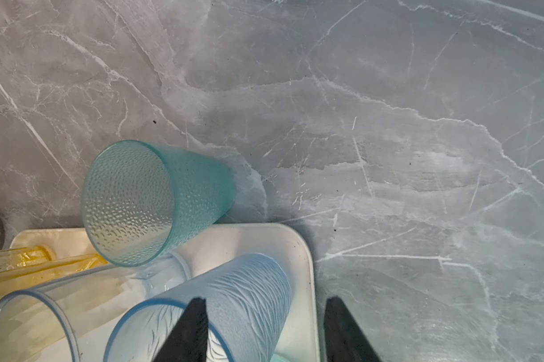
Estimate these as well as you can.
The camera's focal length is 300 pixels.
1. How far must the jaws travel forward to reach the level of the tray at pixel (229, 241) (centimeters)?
Around 16.1 cm to go.
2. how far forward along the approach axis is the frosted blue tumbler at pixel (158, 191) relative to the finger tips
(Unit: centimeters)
10.0 cm more.
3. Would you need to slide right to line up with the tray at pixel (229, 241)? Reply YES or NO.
NO
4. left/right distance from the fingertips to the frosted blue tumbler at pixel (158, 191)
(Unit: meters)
About 0.071 m left.
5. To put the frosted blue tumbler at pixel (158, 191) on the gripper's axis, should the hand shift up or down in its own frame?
It's down.
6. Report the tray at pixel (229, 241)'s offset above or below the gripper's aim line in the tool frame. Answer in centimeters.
Move the gripper 12.7 cm down.
